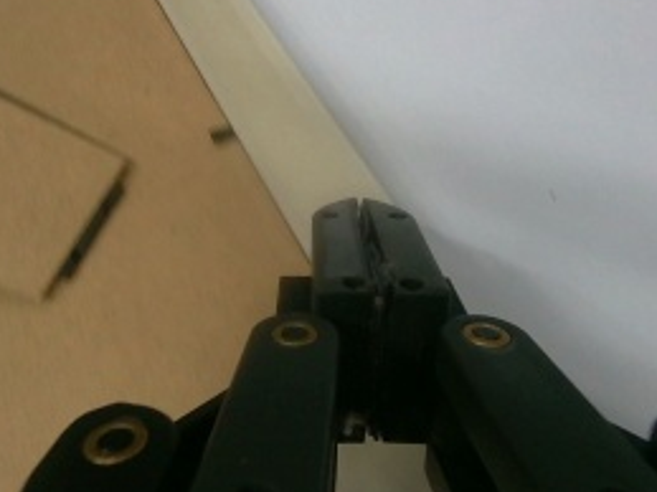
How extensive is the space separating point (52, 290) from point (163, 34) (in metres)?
0.08

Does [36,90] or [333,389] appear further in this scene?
[36,90]

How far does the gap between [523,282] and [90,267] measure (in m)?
0.10

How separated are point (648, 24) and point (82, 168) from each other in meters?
0.16

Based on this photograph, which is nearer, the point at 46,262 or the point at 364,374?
the point at 364,374

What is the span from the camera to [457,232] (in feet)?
0.47

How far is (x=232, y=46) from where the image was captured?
154 mm

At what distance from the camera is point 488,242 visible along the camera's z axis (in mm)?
141

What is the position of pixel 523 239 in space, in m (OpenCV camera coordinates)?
(0.049, -0.002, 0.140)

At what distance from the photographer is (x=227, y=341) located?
0.11m

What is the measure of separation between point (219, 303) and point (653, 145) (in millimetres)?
117

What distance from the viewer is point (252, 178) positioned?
0.13 m

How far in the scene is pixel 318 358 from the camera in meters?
0.07

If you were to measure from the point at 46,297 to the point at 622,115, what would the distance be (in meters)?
0.15

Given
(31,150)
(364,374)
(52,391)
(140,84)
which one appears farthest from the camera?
(140,84)

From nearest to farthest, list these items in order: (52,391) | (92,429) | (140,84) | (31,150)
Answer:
(92,429)
(52,391)
(31,150)
(140,84)

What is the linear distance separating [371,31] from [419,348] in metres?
0.12

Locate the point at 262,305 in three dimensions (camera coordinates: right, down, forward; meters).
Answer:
(-0.013, 0.012, 0.111)

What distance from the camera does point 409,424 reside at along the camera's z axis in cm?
8.2

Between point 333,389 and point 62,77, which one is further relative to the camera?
point 62,77

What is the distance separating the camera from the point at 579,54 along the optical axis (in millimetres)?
158

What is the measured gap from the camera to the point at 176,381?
0.346 feet

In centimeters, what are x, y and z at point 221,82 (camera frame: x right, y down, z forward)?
(-2.9, -4.5, 14.7)
